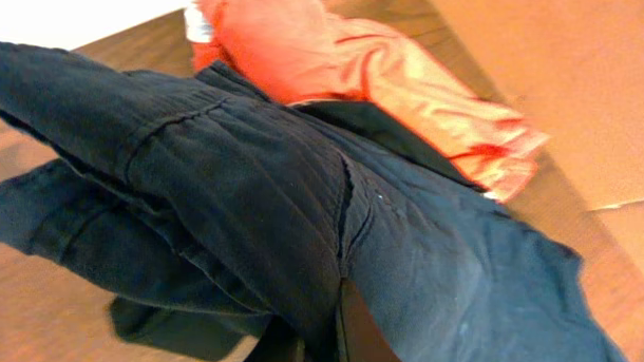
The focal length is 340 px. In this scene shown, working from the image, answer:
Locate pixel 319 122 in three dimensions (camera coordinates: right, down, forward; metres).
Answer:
(-0.002, -0.050, 0.295)

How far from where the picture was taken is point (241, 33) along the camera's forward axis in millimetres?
310

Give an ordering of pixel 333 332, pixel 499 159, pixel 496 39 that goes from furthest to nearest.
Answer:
pixel 496 39 → pixel 499 159 → pixel 333 332

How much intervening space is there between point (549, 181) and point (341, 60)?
0.27 m

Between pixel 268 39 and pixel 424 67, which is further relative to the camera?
pixel 424 67

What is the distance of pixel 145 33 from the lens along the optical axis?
32.4cm

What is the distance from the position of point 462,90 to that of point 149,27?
325 mm

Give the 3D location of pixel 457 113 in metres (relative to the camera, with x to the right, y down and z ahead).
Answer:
(0.141, -0.070, 0.355)

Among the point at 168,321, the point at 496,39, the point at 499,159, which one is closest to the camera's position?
the point at 168,321

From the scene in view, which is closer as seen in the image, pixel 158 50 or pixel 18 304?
pixel 18 304

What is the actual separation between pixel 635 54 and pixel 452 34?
17.8 centimetres

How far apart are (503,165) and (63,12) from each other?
0.41 m

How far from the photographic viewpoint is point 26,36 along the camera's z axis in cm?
26.6

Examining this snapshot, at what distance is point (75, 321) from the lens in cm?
25.2

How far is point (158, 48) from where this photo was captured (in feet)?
1.06

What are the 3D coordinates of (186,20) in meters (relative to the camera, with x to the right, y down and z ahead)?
(-0.131, -0.156, 0.329)

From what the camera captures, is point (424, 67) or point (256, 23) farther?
point (424, 67)

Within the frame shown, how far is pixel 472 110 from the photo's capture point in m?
0.36

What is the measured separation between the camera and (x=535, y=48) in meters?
0.35

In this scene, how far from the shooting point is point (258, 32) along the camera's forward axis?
12.40 inches

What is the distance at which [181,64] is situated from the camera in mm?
324

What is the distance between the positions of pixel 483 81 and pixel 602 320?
0.28 metres

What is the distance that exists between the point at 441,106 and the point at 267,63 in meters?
0.18
